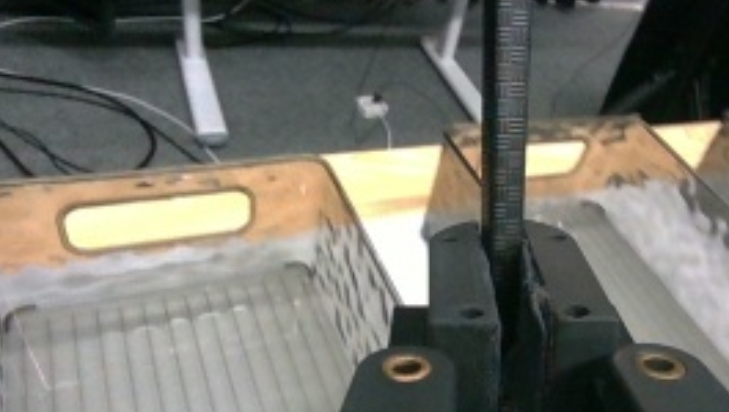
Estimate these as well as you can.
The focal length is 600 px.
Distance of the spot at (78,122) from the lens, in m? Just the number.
1.46
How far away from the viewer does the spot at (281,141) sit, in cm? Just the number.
149
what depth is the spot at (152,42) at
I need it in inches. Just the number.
70
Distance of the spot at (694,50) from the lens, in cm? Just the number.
136
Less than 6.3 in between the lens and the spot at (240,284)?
no
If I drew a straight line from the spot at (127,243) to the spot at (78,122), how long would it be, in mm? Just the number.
1289
